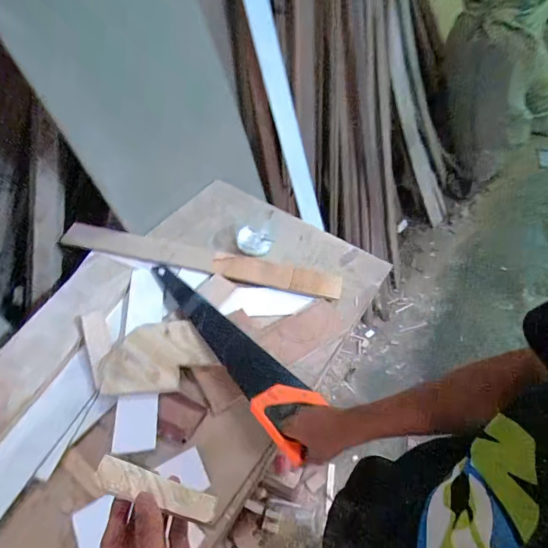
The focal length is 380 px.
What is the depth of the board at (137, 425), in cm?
66.9
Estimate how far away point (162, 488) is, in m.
0.303
